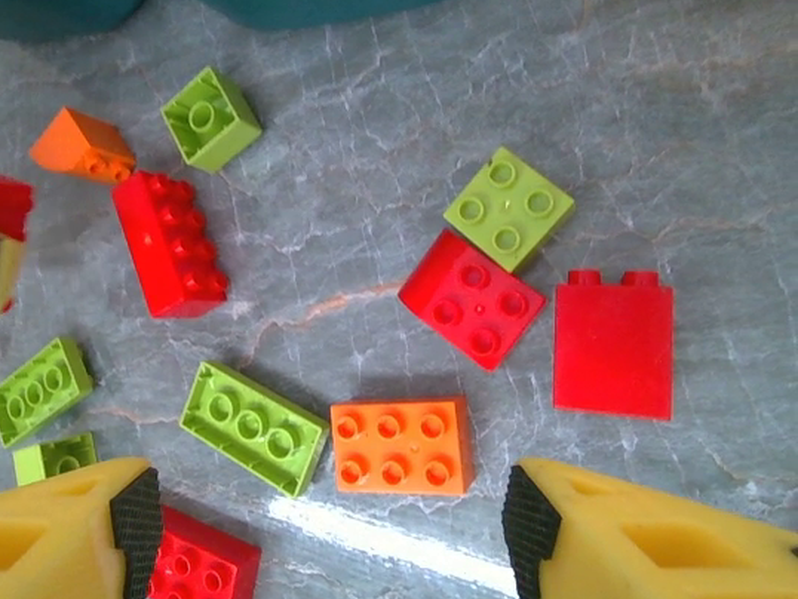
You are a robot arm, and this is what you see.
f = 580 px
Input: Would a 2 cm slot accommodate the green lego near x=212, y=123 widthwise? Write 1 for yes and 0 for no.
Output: 0
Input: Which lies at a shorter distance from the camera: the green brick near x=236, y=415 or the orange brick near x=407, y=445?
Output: The orange brick
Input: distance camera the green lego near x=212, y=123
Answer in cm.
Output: 25.0 cm
